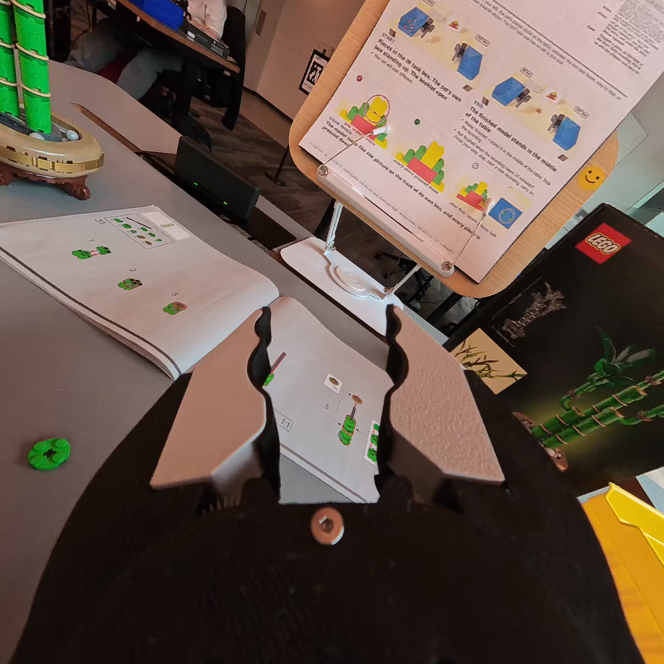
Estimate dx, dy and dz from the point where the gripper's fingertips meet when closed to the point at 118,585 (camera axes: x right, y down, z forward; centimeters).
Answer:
(-3.2, 5.3, -11.0)

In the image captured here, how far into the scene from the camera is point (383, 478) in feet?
0.807

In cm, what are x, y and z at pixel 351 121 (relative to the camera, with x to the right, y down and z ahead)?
(2.4, -25.7, 34.0)

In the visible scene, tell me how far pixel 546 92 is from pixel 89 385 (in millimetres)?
506

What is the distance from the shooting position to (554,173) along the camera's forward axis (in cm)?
31.5

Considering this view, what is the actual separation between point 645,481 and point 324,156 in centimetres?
82.8

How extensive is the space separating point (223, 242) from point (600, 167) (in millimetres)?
457

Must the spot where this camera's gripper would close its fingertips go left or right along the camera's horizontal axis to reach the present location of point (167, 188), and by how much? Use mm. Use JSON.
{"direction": "left", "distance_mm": 233}

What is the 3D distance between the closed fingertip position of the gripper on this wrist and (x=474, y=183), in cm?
29.6

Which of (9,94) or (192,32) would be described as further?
(192,32)

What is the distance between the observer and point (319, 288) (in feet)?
1.422

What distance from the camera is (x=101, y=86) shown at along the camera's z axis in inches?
20.54

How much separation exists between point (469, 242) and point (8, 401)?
0.422 m

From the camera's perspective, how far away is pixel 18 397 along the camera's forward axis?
0.526 feet

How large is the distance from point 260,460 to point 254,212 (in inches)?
19.82

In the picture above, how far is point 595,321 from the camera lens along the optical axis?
0.246m

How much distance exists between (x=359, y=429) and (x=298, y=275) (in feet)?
0.822

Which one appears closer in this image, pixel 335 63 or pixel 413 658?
pixel 413 658

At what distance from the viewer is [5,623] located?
11.2 centimetres

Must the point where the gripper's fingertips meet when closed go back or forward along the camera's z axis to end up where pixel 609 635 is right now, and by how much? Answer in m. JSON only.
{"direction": "back", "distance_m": 0.112}

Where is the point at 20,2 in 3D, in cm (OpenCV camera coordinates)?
(-22.1, -23.4, 19.8)

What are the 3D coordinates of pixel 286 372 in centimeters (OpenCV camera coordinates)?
(-4.5, 4.1, 27.5)

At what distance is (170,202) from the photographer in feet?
1.241

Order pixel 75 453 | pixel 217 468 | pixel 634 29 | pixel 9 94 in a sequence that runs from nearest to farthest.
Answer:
1. pixel 217 468
2. pixel 75 453
3. pixel 9 94
4. pixel 634 29

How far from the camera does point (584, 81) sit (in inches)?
11.66

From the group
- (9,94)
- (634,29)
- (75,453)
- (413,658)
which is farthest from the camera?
(634,29)

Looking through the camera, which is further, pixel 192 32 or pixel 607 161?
pixel 192 32
